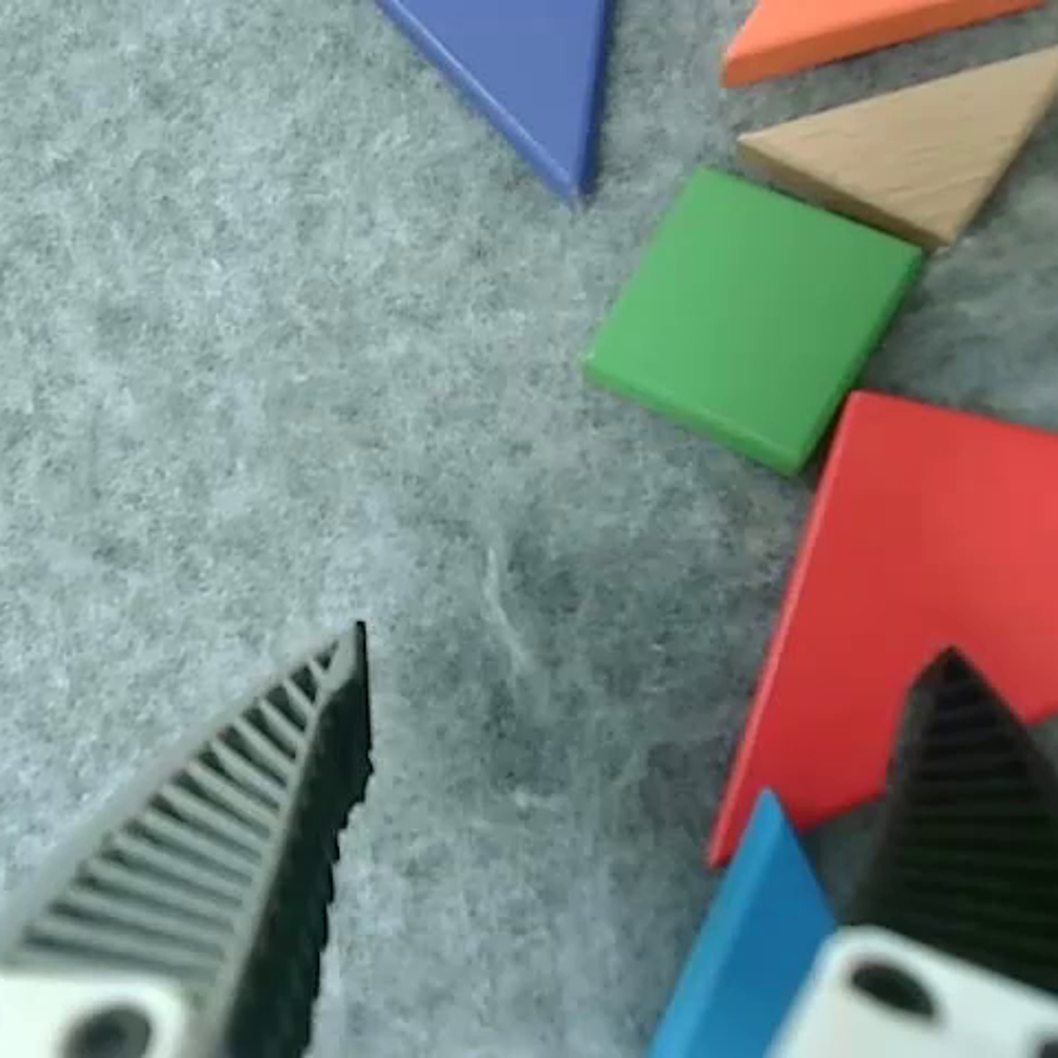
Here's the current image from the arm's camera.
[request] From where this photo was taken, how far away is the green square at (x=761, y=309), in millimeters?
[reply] Approx. 141 mm.
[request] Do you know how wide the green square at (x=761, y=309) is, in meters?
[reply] Approx. 0.034 m.
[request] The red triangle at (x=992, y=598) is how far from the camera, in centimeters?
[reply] Approx. 12.7 cm.
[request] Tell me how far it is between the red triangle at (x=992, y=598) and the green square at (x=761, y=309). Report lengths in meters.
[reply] Approx. 0.049 m.
